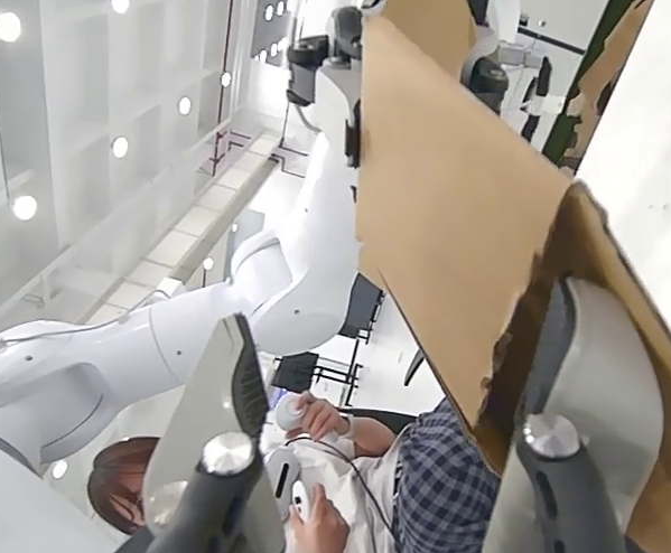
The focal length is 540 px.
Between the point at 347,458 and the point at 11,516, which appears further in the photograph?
the point at 347,458

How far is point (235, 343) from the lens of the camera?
0.350 ft

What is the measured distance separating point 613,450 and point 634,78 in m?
0.551

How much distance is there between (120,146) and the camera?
6.061 m

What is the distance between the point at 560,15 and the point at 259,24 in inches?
264.89

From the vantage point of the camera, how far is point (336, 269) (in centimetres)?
46.8

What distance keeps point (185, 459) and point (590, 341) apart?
0.071m

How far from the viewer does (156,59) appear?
20.368 ft

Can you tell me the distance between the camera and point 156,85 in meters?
6.334

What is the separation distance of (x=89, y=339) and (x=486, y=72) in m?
0.499

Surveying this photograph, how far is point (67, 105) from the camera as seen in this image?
5271 mm

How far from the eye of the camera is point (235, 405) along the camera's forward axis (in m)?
0.096

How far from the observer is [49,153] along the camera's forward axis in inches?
204.16

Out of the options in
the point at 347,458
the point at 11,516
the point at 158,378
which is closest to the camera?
the point at 11,516

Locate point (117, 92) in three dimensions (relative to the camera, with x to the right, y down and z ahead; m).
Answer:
(-2.252, -1.866, 5.809)

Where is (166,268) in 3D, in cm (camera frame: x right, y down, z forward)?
(-200.2, -7.7, 647.3)

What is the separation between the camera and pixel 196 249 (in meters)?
6.659

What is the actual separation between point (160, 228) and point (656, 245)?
22.788 ft

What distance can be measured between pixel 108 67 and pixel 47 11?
84.4 centimetres

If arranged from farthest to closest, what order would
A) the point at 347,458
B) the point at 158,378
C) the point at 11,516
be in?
the point at 347,458
the point at 158,378
the point at 11,516

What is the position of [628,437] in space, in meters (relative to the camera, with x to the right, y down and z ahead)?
(0.047, 0.026, 0.080)

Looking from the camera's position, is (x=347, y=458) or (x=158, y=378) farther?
(x=347, y=458)
